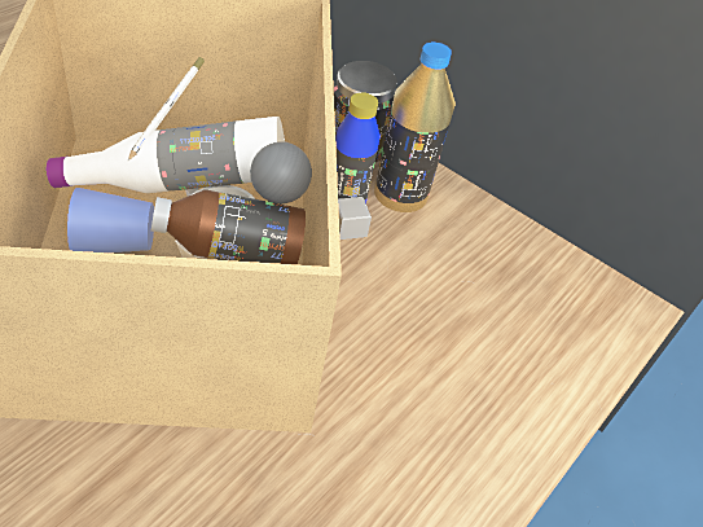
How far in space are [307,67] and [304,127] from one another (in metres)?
0.09

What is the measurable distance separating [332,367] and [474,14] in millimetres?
677

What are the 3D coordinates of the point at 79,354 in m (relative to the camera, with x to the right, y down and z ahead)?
(-0.218, 0.073, 0.596)

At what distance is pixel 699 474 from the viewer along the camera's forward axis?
56.86 inches

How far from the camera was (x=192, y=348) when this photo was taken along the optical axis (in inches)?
23.47

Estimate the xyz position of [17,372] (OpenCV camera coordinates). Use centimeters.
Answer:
(-27.7, 9.0, 61.1)

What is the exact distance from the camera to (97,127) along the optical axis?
0.91 m

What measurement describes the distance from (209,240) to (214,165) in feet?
0.31

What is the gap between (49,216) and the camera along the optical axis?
0.82 m

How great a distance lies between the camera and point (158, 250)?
0.82 metres

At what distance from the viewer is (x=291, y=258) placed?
65.8 centimetres

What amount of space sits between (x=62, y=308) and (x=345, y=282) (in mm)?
345

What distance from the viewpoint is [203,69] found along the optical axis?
2.812 feet

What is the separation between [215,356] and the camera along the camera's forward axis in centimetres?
60.5

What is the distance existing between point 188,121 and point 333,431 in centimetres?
42.9

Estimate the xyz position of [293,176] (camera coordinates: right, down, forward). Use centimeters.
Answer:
(-5.0, -7.4, 64.4)

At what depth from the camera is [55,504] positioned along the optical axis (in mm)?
619
